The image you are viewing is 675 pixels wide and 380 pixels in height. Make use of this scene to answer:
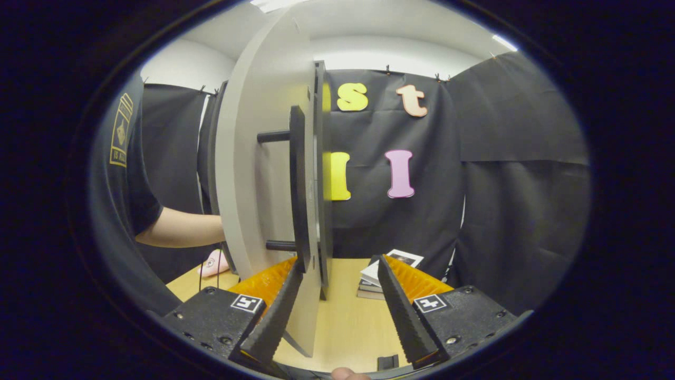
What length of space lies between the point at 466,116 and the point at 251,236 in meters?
1.184

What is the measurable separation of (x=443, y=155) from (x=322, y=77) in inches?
30.61

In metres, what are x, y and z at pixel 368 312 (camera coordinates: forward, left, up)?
(0.470, -0.118, -0.402)

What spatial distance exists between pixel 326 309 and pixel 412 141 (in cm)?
94.4

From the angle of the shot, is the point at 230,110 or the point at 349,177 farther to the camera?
the point at 349,177

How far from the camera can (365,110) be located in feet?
2.660

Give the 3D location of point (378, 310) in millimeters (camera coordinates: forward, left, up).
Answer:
(471, -152, -399)

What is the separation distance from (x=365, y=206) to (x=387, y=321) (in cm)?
58.8

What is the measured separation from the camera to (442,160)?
2.614ft

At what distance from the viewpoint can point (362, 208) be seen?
0.830 meters

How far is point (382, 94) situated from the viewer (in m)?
0.782

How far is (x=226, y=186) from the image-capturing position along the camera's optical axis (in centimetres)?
8.8

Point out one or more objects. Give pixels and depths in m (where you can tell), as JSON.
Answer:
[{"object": "bench", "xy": [348, 322], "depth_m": 0.429}, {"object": "open door", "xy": [258, 174]}]

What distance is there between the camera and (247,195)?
4.07 inches

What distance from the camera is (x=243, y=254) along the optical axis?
9.7 cm

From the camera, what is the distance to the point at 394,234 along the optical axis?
2.780ft

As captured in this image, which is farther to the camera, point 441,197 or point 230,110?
point 441,197
